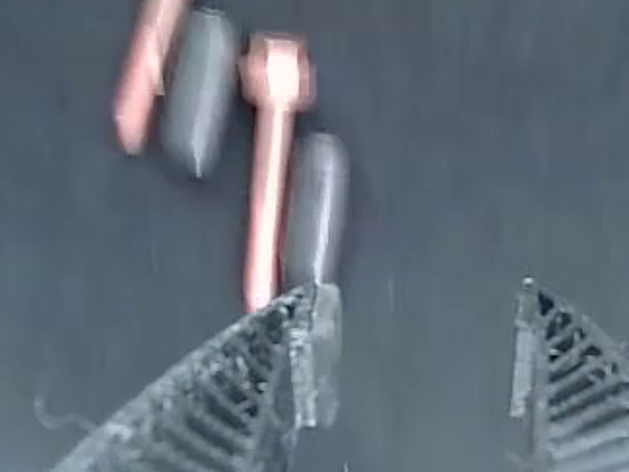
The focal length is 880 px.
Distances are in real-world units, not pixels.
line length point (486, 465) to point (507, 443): 0.4 inches
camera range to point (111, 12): 10.0 inches
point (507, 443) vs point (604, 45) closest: Point (604, 45)
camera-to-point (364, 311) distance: 10.6 inches
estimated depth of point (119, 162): 10.5 inches
